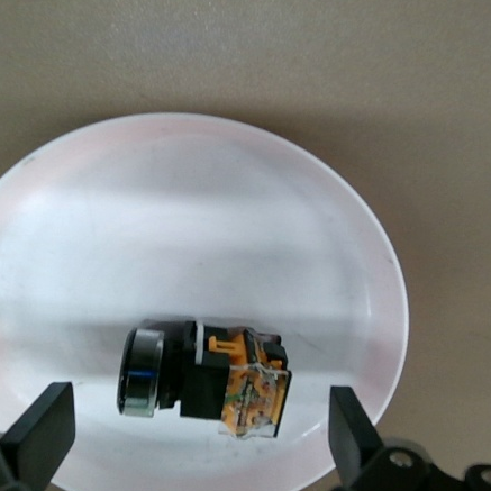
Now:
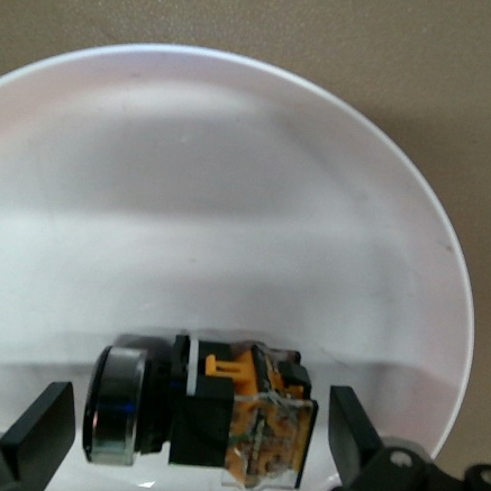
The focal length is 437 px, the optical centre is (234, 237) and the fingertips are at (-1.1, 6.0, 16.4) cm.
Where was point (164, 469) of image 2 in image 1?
[176, 420]
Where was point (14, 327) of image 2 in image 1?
[59, 311]
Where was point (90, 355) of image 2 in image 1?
[117, 332]
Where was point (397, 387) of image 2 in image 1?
[354, 359]
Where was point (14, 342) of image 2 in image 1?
[58, 322]
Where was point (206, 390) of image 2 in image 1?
[209, 361]
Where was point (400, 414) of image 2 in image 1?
[356, 380]
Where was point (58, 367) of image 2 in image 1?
[93, 343]
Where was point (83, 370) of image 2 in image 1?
[111, 343]
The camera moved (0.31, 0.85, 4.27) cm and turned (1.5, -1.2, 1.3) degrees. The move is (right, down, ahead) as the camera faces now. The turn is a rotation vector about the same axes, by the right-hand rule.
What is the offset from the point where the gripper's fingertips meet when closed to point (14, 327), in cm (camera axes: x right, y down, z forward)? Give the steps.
In image 1: (59, 311)
Lens distortion: small
Corrected for the turn = (59, 311) rotated by (-1.5, 1.2, -1.3) degrees = (71, 326)
Shift in x = 71 - 14 = 57 px
Pixels from centre = 71 - 234 = -163 px
Depth = (focal length · move right - pixels from centre · move ahead) / shift = (437 · 0.31 - (-163) · 4.27) / 57 = (135.47 - (-696.01)) / 57 = 831.48 / 57 = 14.6 cm
Right of the camera = (x - centre x) · depth / focal length = (14 - 234) · 14.6 / 437 = -7.4 cm
Down from the camera = (y - centre y) · depth / focal length = (327 - 237) · 14.6 / 437 = 3.0 cm
From the fingertips = (right, down, depth) - fingertips = (-7.4, 3.0, 14.6) - (-1.1, 6.0, 16.4) = (-6.3, -3.0, -1.8) cm
Between the fingers? no
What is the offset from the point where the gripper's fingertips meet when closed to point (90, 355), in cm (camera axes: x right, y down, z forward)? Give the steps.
In image 1: (117, 332)
Lens distortion: small
Corrected for the turn = (117, 332) rotated by (-1.5, 1.2, -1.3) degrees = (128, 346)
Shift in x = 128 - 90 = 38 px
Pixels from centre = 128 - 234 = -106 px
Depth = (focal length · move right - pixels from centre · move ahead) / shift = (437 · 0.31 - (-106) · 4.27) / 38 = (135.47 - (-452.62)) / 38 = 588.09 / 38 = 15.5 cm
Right of the camera = (x - centre x) · depth / focal length = (90 - 234) · 15.5 / 437 = -5.1 cm
Down from the camera = (y - centre y) · depth / focal length = (355 - 237) · 15.5 / 437 = 4.2 cm
From the fingertips = (right, down, depth) - fingertips = (-5.1, 4.2, 15.5) - (-1.1, 6.0, 16.4) = (-4.0, -1.8, -0.9) cm
Between the fingers? no
